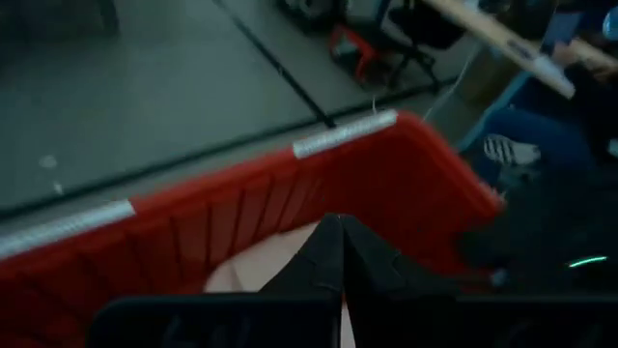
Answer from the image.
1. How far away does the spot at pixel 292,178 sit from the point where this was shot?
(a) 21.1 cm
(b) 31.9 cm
b
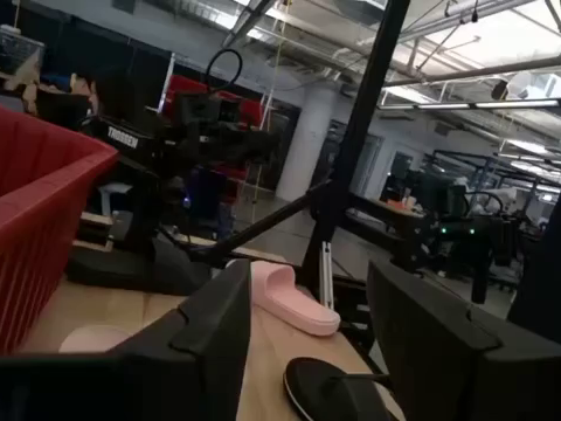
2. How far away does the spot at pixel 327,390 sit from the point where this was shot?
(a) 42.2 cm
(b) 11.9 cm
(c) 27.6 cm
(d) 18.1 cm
a
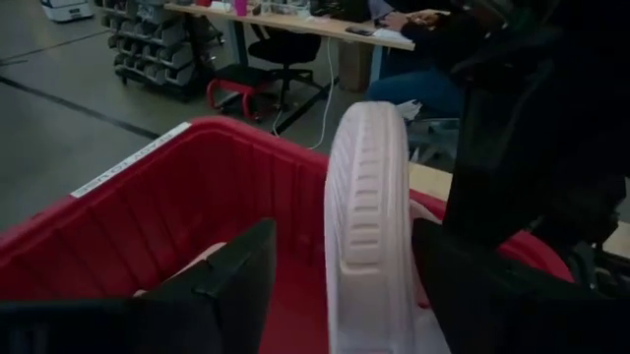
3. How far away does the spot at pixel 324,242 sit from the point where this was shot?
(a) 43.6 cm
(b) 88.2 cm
a
